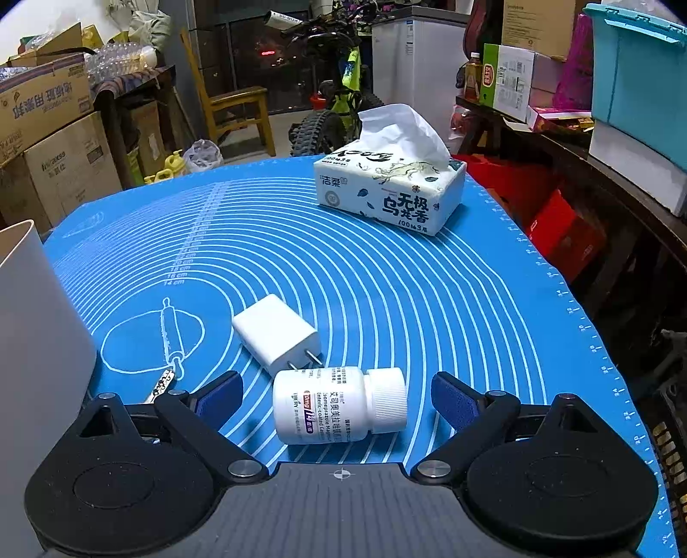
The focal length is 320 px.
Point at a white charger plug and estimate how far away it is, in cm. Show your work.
Pixel: (275, 333)
Opposite edges: (254, 357), (300, 316)
Apparent size = √((300 - 254)² + (357 - 316)²) = 62 px
True size ≈ 3.6 cm
Distance from the camera = focal length × true size / apparent size = 320 × 3.6 / 62 = 18.6 cm
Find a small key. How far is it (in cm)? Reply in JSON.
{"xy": [163, 382], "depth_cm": 17.9}
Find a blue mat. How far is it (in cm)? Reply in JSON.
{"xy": [387, 292], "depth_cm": 23.4}
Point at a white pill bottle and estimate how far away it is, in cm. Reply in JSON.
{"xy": [339, 406], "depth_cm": 13.5}
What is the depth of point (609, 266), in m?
0.464
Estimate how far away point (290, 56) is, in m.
2.237
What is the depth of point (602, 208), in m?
0.572
